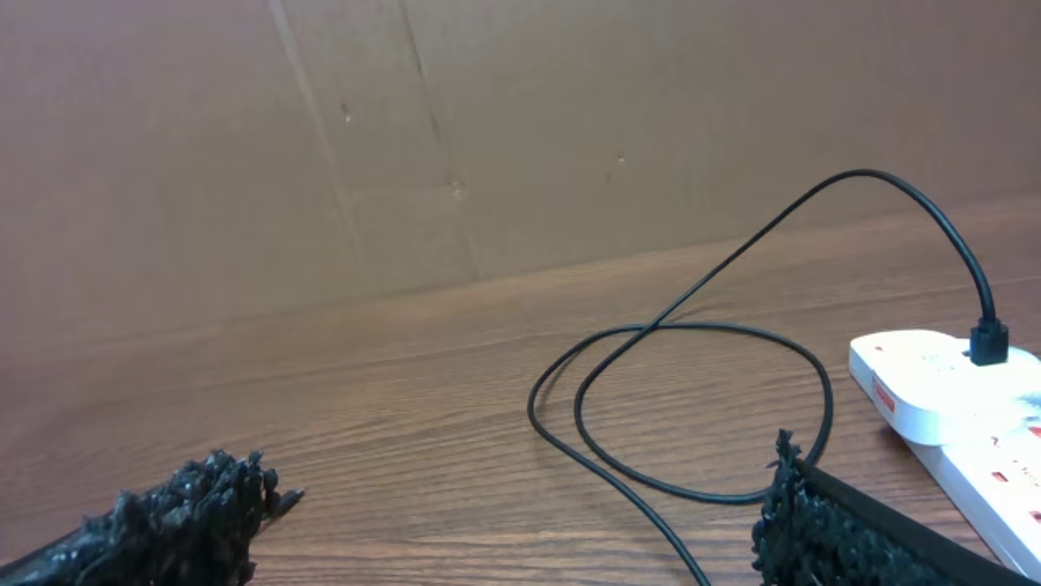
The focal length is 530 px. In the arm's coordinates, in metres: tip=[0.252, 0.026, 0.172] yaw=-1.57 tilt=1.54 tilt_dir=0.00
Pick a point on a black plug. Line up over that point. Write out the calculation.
Black plug: at (988, 341)
Where the gripper would land: below the picture
Gap right in the picture ≈ 0.211 m
Gap up in the picture ≈ 0.149 m
Picture right, in the arm's axes = (cos(yaw), sin(yaw)) = (cos(-1.57), sin(-1.57)) = (0.001, -1.000)
Picture up, in the arm's axes = (-sin(yaw), cos(yaw)) = (1.000, 0.001)
Move = gap right × picture right + gap up × picture up = 0.211 × (0.001, -1.000) + 0.149 × (1.000, 0.001) = (0.149, -0.211) m
Target = tip + move = (0.252, 0.026) + (0.149, -0.211) = (0.401, -0.185) m
Length of the move = √(0.149² + (-0.211)²) = 0.258 m
Lined up already (within 0.02 m)? 0.258 ≥ 0.02, so no
